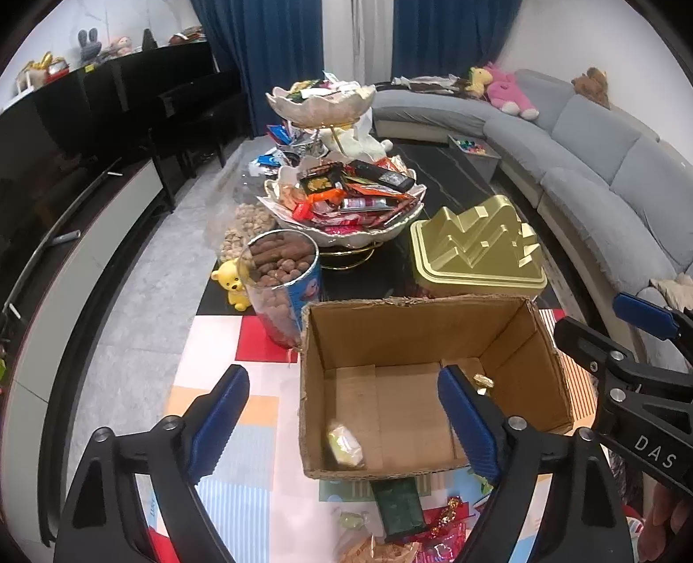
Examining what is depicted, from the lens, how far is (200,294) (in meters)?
0.961

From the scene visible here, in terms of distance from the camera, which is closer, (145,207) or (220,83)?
(145,207)

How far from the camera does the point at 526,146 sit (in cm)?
103.4

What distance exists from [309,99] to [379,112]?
141.7cm

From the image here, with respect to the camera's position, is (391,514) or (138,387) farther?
(138,387)

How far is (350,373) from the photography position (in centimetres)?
33.3

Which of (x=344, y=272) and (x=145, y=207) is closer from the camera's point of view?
(x=344, y=272)

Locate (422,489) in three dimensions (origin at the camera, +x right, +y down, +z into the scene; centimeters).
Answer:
(9.1, 24.3, 24.1)

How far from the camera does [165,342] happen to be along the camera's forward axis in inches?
32.23

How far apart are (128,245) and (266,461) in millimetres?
1297

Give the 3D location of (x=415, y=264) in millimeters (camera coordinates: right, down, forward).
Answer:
(88, -22, 340)

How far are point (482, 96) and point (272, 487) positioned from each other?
2.595 metres

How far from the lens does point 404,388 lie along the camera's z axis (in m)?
0.322

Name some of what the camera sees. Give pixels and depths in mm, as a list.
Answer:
- dark green flat packet [398, 507]: 221 mm
- small pale yellow-white snack pack [345, 445]: 243 mm
- open brown cardboard box [417, 330]: 271 mm

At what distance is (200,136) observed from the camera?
4.696 ft

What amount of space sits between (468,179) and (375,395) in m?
0.675

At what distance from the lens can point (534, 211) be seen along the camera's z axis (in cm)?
115.2

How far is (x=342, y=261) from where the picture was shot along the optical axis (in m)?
0.481
